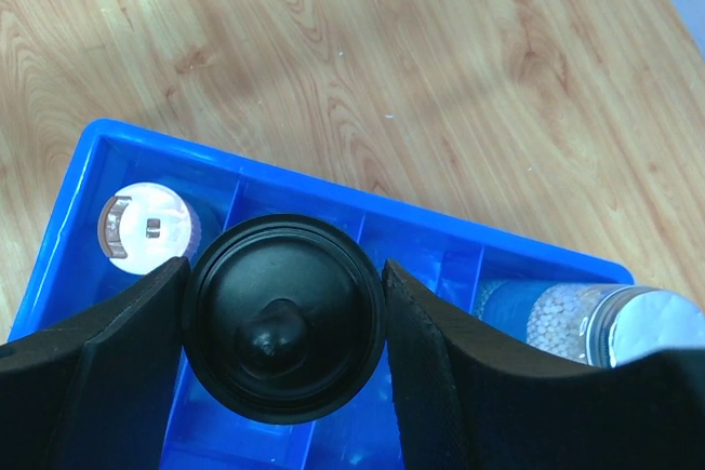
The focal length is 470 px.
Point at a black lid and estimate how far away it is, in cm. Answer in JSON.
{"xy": [284, 305], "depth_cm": 12.0}
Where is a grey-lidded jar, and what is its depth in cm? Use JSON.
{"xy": [600, 324], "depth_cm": 21.5}
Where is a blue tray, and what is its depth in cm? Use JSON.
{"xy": [396, 227], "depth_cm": 29.9}
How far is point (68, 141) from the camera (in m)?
0.345
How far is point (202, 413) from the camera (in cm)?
32.7
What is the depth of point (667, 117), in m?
0.402
